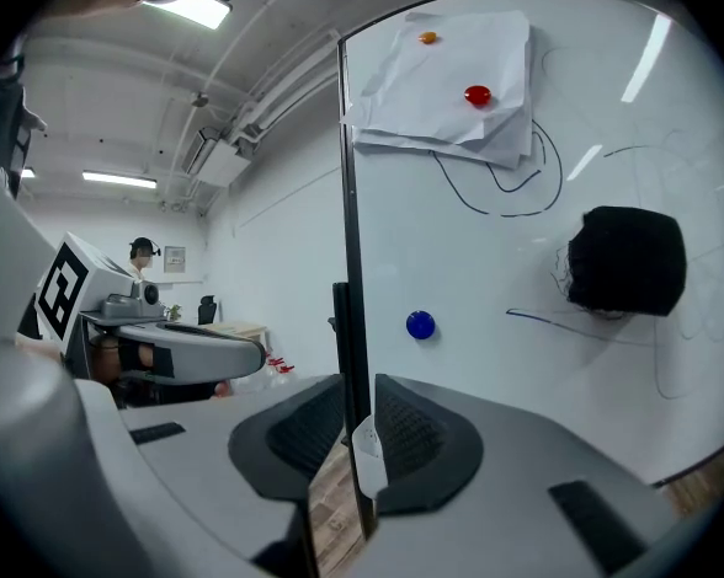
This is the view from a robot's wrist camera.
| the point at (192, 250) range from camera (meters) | 3.29 |
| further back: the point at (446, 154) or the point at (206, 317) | point at (206, 317) |
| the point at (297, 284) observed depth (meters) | 1.70 |
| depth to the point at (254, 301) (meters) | 2.19 |
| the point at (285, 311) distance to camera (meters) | 1.82 |
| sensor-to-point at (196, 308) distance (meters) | 3.36 |
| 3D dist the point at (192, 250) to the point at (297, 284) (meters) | 3.70 |
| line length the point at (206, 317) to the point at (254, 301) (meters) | 1.50 |
